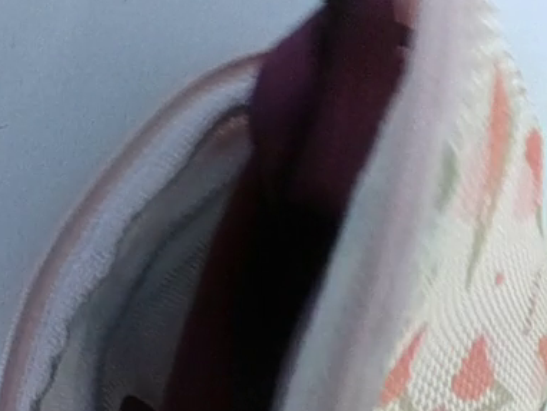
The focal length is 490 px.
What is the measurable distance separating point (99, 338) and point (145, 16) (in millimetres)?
74

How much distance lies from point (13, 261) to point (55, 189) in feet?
0.059

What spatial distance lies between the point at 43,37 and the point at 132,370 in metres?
0.079

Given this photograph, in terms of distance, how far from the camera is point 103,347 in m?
0.105

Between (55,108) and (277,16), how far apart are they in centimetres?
6.3

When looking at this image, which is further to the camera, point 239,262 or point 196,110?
point 196,110

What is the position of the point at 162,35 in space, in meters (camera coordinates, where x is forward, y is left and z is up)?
(0.105, 0.025, 0.039)

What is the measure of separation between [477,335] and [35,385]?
110 millimetres

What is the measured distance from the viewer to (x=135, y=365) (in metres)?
0.111

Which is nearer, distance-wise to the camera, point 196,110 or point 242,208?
point 242,208

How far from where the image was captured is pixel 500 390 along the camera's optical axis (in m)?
0.129

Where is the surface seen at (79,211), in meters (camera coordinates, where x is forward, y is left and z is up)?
(0.102, 0.043, -0.001)

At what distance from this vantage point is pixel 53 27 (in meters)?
0.089

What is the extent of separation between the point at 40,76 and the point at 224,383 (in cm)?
6.9

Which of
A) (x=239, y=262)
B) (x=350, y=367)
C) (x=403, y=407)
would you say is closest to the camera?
(x=350, y=367)

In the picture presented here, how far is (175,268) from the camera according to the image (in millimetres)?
113

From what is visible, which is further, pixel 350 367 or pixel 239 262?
pixel 239 262

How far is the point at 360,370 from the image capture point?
0.057m

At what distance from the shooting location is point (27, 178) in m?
0.093

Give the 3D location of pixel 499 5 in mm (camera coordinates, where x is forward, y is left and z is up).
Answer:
(201, -106, 95)

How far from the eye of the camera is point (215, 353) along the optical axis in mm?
80

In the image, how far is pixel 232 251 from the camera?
0.082 meters

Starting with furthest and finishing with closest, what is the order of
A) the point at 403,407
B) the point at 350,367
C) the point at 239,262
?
the point at 403,407, the point at 239,262, the point at 350,367
